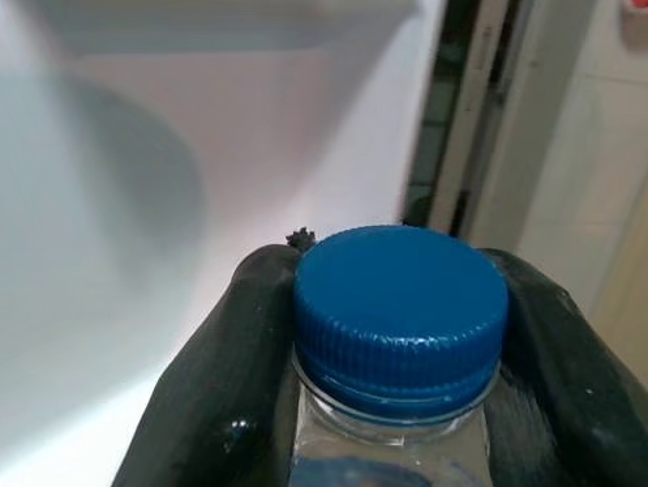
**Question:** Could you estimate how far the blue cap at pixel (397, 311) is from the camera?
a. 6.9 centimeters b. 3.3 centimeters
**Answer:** a.

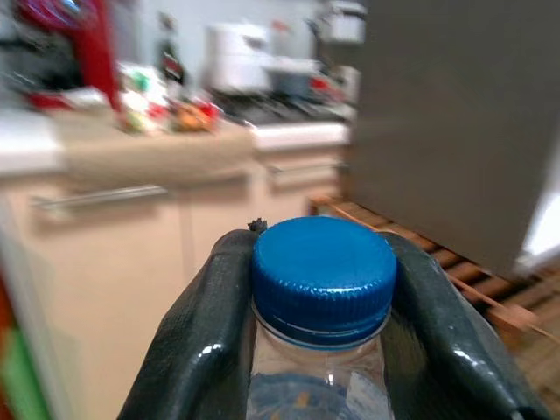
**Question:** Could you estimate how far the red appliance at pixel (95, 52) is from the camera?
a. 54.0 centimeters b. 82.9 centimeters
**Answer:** b.

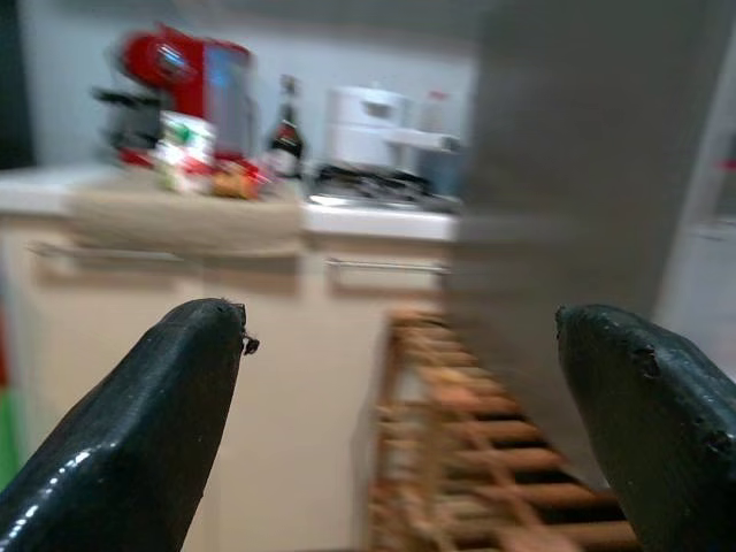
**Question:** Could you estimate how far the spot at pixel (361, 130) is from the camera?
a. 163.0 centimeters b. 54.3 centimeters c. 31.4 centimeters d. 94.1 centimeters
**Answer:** d.

